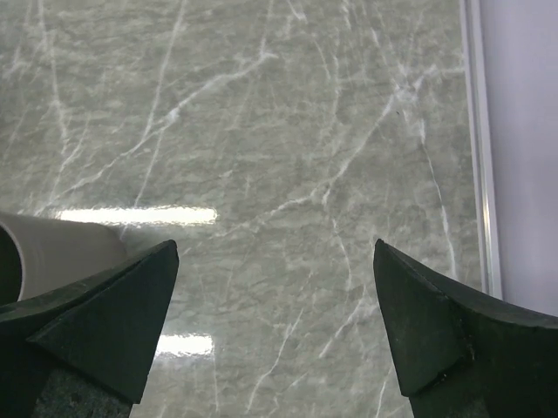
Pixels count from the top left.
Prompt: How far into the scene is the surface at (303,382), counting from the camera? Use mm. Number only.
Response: 389

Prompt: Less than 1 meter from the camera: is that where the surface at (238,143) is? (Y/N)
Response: Y.

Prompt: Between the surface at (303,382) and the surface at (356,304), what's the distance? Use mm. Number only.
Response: 107

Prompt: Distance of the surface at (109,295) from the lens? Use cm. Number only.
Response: 9.4

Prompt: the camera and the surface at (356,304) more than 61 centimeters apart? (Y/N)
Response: N.

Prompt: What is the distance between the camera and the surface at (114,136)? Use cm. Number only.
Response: 42.9

